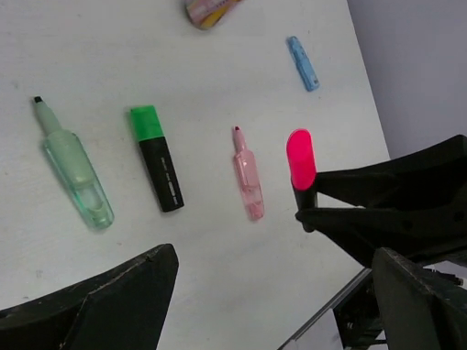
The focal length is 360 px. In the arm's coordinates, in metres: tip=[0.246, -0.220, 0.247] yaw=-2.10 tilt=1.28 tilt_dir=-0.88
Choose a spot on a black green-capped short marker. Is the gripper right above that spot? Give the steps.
Black green-capped short marker: at (150, 138)
Where the gripper would land: (74, 275)
Error right in the image: about 0.044 m
Error up in the image: about 0.132 m
Image right, in the arm's axes = (cos(yaw), sin(yaw)) = (cos(-2.10), sin(-2.10)) = (-0.505, -0.863)
Image up, in the arm's axes = (-sin(yaw), cos(yaw)) = (0.863, -0.505)
Move = error right * image right + error up * image up = 0.044 * (-0.505, -0.863) + 0.132 * (0.863, -0.505) = (0.092, -0.105) m
Target = tip + move = (0.246, -0.220) + (0.092, -0.105) = (0.338, -0.325) m
Length of the move = sqrt(0.092^2 + (-0.105)^2) = 0.140 m
Lined up (within 0.02 m)? 0.140 >= 0.02, so no
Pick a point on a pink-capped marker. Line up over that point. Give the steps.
Pink-capped marker: at (244, 161)
Where the gripper would land: (74, 275)
Error right in the image: about 0.165 m
Error up in the image: about 0.145 m
Image right, in the arm's axes = (cos(yaw), sin(yaw)) = (cos(-2.10), sin(-2.10)) = (-0.505, -0.863)
Image up, in the arm's axes = (-sin(yaw), cos(yaw)) = (0.863, -0.505)
Move = error right * image right + error up * image up = 0.165 * (-0.505, -0.863) + 0.145 * (0.863, -0.505) = (0.042, -0.216) m
Target = tip + move = (0.246, -0.220) + (0.042, -0.216) = (0.288, -0.436) m
Length of the move = sqrt(0.042^2 + (-0.216)^2) = 0.220 m
Lined up before the move (within 0.02 m)? 0.220 >= 0.02, so no
